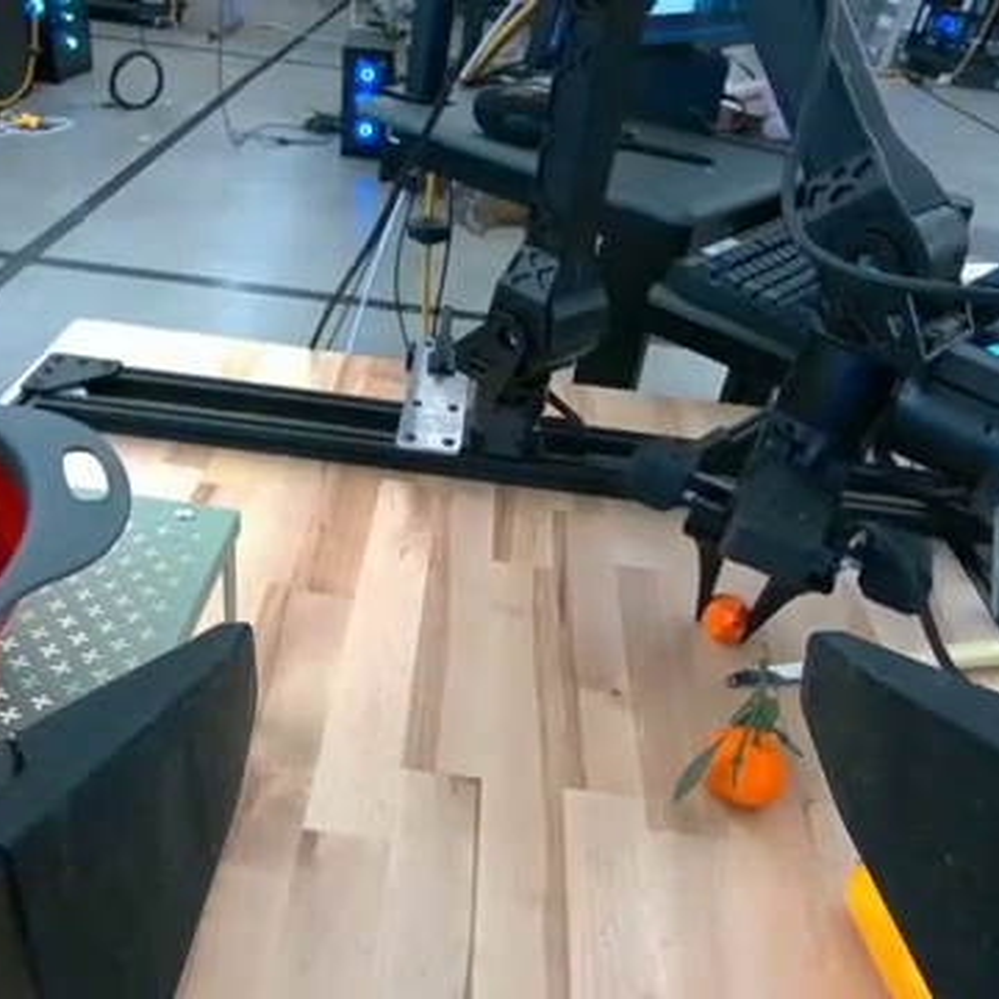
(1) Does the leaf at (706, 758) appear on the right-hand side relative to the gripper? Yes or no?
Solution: yes
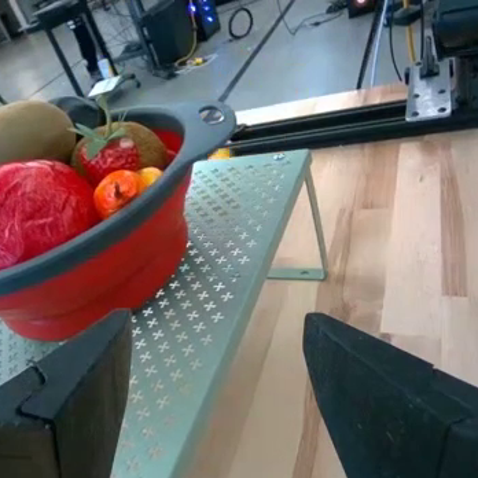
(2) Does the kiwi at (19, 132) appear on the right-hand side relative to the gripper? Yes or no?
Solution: no
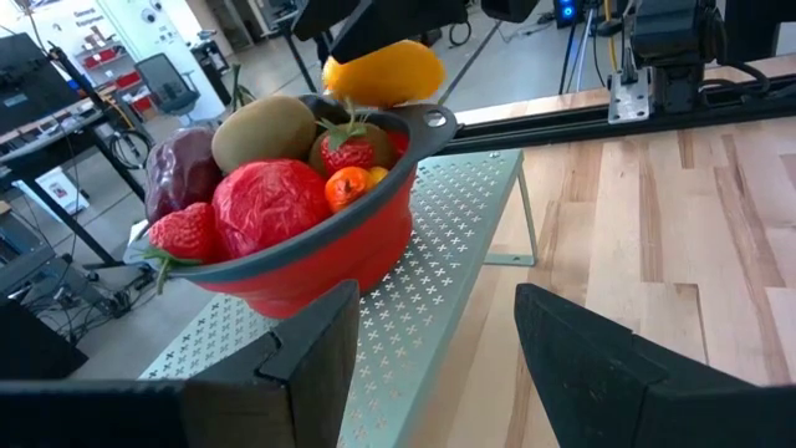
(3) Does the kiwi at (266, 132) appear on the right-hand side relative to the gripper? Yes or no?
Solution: no
